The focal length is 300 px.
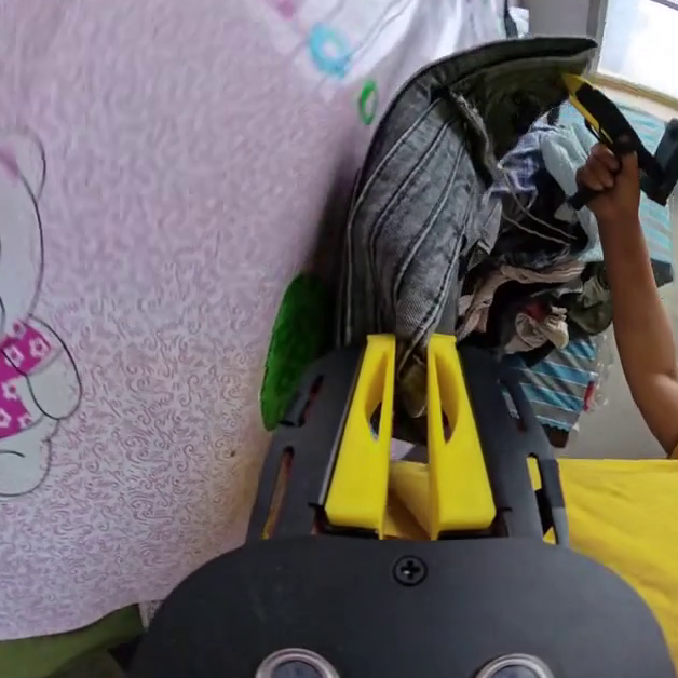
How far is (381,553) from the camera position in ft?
0.159

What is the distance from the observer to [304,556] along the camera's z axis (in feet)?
0.164

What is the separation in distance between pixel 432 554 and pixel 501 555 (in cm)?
1.3

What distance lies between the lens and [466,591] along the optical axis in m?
0.039

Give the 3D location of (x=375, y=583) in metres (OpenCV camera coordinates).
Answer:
(0.004, 0.044, 0.044)

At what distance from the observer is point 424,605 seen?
3.9 cm

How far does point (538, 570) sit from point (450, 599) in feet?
0.058

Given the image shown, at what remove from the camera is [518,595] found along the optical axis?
3.5 cm

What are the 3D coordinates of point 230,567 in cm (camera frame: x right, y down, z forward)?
(-2.4, 4.5, 4.9)

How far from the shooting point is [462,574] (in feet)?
0.136

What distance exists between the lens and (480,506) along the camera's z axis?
57 mm

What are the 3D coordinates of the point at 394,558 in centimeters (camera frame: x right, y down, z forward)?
(0.9, 4.1, 4.7)

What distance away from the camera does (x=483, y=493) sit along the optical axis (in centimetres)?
6.0

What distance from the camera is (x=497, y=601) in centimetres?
3.6
